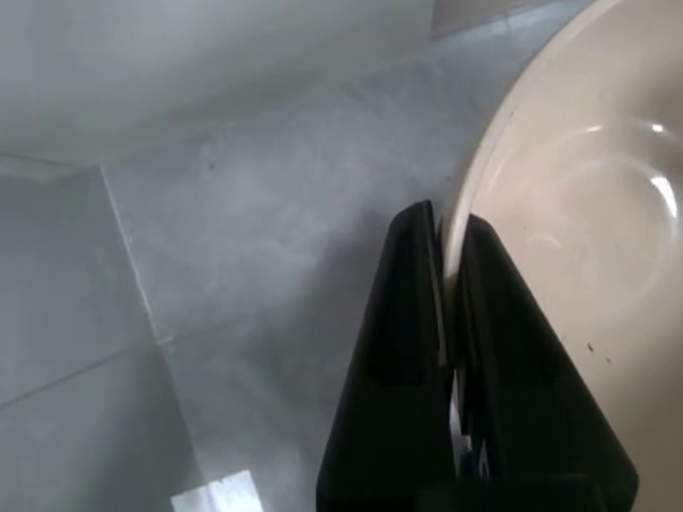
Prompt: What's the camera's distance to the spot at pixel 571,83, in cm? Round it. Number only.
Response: 13

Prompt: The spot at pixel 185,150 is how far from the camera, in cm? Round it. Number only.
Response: 67

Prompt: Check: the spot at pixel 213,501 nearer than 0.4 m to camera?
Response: no

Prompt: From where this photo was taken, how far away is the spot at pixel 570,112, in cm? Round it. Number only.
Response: 14

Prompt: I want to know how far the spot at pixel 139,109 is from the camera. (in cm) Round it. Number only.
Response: 48

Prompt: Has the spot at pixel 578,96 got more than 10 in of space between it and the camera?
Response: no

